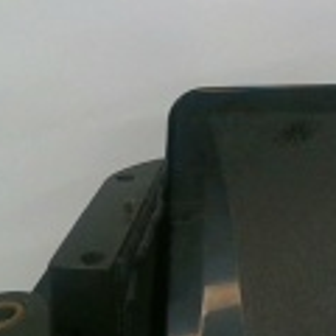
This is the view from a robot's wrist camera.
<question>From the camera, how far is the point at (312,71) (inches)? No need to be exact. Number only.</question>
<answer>5</answer>
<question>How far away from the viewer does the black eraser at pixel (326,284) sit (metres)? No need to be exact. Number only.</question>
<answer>0.08</answer>
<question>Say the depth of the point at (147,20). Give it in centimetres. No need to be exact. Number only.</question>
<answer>15</answer>
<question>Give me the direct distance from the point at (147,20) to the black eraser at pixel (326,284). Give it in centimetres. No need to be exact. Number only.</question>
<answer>9</answer>
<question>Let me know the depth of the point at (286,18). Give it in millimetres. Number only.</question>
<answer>145</answer>
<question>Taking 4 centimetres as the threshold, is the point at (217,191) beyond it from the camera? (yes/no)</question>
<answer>Yes</answer>
